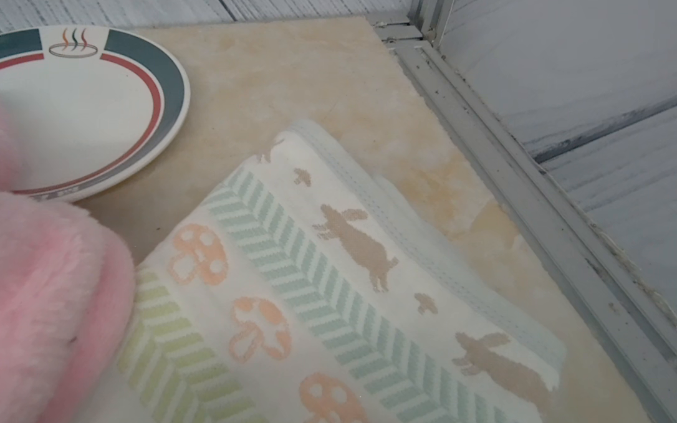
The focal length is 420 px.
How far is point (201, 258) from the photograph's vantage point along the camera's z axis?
162mm

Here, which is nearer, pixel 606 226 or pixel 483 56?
pixel 606 226

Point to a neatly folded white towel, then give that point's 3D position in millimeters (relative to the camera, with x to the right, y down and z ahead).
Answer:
(315, 319), at (-10, 39, 164)

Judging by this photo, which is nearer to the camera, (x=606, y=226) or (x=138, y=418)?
(x=138, y=418)

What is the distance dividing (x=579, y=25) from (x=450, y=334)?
25.9 centimetres

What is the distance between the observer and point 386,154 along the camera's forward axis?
0.275 metres

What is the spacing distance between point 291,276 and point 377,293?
38mm

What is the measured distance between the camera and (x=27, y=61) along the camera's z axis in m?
0.254

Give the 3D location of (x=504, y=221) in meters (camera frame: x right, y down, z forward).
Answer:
(0.094, 0.005, 0.256)

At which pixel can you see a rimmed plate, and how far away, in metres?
(101,104), 0.245 metres

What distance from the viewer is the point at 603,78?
1.027 ft

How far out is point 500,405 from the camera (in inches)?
6.53

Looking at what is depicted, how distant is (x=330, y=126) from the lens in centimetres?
28.2

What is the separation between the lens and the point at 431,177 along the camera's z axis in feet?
0.881

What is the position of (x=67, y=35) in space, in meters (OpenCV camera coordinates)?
(-0.195, -0.117, 0.275)

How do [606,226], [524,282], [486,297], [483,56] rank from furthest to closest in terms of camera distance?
[483,56] → [606,226] → [524,282] → [486,297]

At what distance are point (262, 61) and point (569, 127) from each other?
24.2 cm

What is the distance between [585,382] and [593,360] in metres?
0.012

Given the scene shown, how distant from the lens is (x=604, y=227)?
1.068 ft
